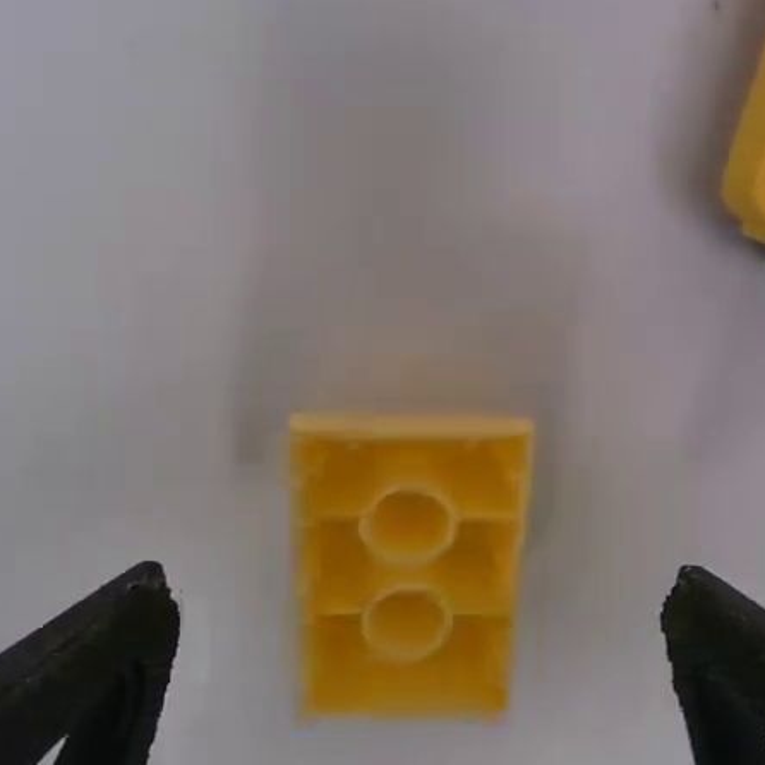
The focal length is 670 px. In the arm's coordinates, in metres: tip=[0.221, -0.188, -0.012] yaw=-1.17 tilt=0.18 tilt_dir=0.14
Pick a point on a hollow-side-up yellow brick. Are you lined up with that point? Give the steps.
Hollow-side-up yellow brick: at (412, 608)
Spot straight below the gripper: (417, 602)
Offset right in the picture ≈ -0.001 m
Offset up in the picture ≈ -0.002 m
Picture right, in the arm's axes = (cos(yaw), sin(yaw)) = (cos(-1.17), sin(-1.17)) = (0.390, -0.921)
Picture up, in the arm's axes = (-sin(yaw), cos(yaw)) = (0.921, 0.390)
Move = offset right * picture right + offset up * picture up = -0.001 * (0.390, -0.921) + (-0.002) * (0.921, 0.390) = (-0.002, 0.000) m
Target = tip + move = (0.221, -0.188) + (-0.002, 0.000) = (0.219, -0.188) m
Distance to move = sqrt((-0.002)^2 + 0.000^2) = 0.002 m
Lined up (within 0.02 m)? 0.002 < 0.02, so yes
